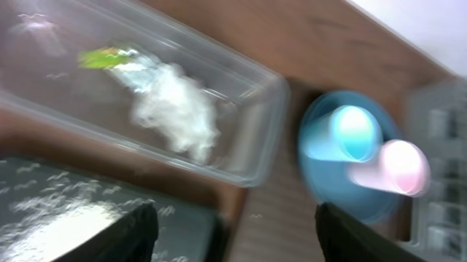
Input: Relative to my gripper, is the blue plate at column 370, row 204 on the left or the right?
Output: Right.
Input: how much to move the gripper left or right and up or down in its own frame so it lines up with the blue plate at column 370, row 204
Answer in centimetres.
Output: Right by 21.5 centimeters; down by 19.7 centimeters.
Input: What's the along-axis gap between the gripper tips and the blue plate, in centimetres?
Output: 21.5 centimeters.
